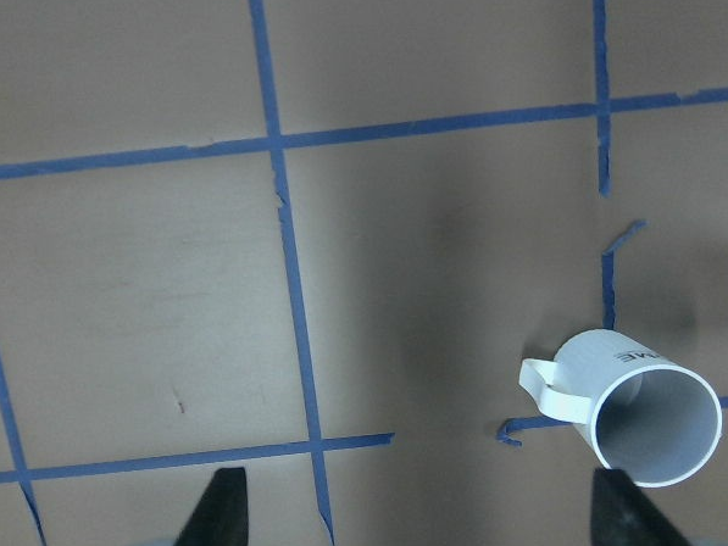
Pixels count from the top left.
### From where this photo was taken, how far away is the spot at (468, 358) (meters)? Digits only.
0.439

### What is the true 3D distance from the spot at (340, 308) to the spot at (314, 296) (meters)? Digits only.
0.022

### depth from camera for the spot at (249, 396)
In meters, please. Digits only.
0.444

